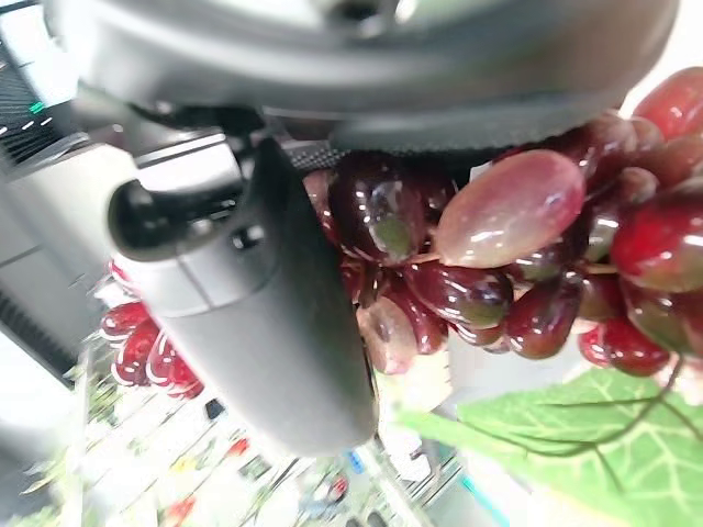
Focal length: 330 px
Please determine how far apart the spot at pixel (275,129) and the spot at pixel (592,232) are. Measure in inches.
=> 3
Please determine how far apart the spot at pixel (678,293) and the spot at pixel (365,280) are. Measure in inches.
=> 3
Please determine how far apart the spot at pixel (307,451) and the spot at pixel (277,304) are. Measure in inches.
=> 2
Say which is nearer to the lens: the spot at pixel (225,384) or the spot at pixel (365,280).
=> spot at pixel (225,384)
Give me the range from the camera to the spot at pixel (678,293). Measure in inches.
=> 3
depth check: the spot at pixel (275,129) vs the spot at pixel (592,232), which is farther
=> spot at pixel (592,232)
